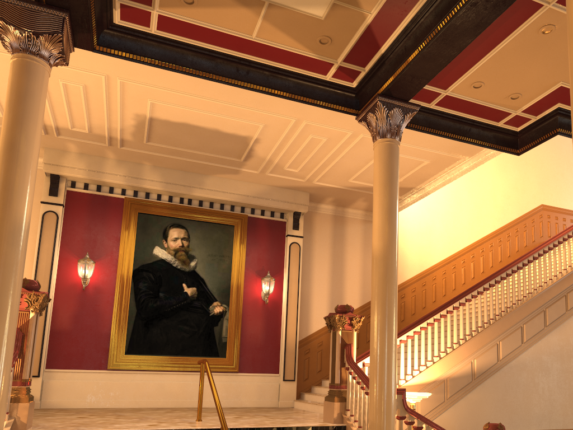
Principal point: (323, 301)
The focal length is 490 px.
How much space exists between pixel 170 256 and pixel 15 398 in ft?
16.1

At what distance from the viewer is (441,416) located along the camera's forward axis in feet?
26.1

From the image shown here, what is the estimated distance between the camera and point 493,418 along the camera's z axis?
27.4 ft

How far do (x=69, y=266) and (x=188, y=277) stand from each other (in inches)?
87.8

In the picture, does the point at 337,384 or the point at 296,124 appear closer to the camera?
the point at 337,384

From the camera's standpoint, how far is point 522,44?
5849mm

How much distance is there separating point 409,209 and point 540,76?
640cm

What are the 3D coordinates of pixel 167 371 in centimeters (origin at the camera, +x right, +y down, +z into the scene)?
(-314, 140, 975)

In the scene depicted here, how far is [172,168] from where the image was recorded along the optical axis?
987 centimetres

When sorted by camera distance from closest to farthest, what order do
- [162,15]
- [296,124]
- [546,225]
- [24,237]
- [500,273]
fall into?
[24,237] → [162,15] → [296,124] → [500,273] → [546,225]

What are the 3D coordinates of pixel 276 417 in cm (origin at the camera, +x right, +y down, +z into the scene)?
(-76, 189, 795)

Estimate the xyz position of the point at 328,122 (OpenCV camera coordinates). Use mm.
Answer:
(23, -2934, 7961)

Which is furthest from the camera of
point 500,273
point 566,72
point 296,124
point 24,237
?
point 500,273

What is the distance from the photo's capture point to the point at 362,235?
12153 mm

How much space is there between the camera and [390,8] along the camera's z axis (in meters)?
5.31

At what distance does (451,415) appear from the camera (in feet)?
26.4

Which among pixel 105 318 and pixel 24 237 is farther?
pixel 105 318

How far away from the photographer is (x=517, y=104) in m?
7.14

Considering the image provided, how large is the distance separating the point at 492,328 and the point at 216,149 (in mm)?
5989

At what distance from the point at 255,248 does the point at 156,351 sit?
9.90ft

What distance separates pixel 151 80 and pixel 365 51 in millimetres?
3085

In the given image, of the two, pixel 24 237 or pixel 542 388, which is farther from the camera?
pixel 542 388

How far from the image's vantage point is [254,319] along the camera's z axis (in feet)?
34.7
